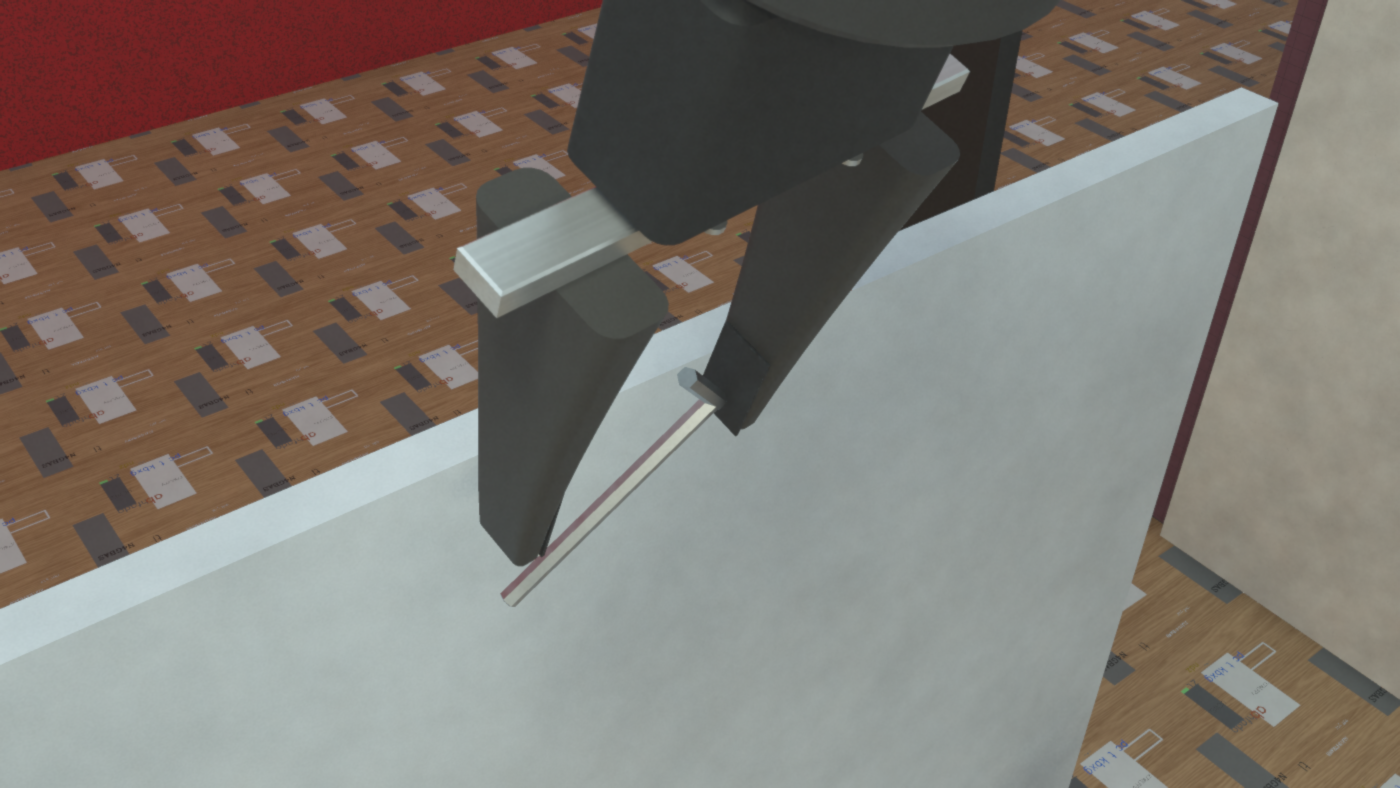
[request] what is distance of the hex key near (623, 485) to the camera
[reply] The hex key near (623, 485) is at a depth of 32.5 centimeters.
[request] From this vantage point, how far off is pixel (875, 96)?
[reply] The distance between the lens and pixel (875, 96) is 22.8 centimeters.
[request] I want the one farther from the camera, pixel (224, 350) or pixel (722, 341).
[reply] Given pixel (224, 350) and pixel (722, 341), the farther one from the lens is pixel (224, 350).
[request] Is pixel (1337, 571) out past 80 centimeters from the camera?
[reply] yes
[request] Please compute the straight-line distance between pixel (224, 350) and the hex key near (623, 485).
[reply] From pixel (224, 350) to the hex key near (623, 485) it is 183.7 centimeters.
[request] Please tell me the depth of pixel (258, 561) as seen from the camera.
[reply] Looking through the camera, pixel (258, 561) is about 39.6 centimeters away.
